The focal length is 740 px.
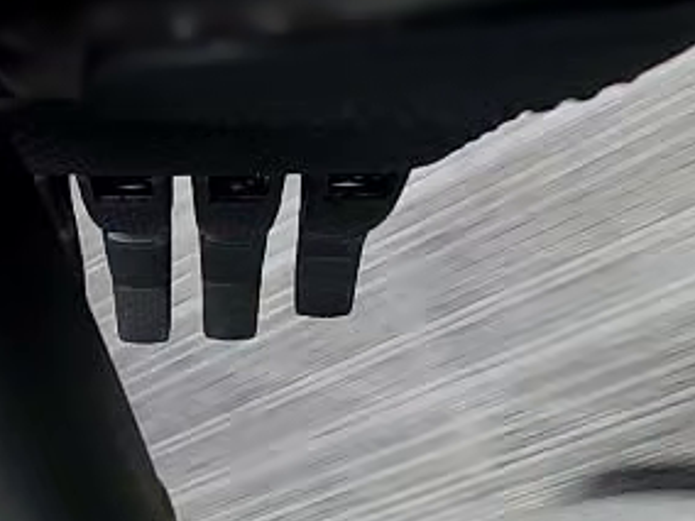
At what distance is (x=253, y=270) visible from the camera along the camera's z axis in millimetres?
156

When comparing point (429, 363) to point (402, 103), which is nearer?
point (402, 103)

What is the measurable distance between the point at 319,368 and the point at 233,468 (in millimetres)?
117

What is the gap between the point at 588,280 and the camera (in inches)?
23.57

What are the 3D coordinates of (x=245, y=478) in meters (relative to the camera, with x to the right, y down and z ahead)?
(-0.086, 0.189, 0.620)

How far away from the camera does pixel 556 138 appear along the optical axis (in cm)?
63.2

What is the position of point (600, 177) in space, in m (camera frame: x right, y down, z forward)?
(0.185, -0.058, 0.617)

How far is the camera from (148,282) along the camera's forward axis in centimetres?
15.0

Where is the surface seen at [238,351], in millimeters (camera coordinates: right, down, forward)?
(-97, 80, 650)

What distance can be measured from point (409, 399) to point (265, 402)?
124mm

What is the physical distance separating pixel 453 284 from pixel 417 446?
133 millimetres

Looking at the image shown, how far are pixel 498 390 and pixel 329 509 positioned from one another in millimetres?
166

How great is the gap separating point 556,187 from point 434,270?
0.108 metres

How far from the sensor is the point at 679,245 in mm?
592

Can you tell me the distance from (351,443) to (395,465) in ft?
0.131

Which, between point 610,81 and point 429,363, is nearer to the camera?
point 610,81

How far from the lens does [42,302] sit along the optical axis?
0.059m

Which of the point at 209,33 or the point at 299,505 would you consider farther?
the point at 299,505

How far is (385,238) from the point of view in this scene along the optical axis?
643mm

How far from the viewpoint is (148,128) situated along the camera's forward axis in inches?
3.11

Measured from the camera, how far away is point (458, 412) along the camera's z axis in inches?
23.38
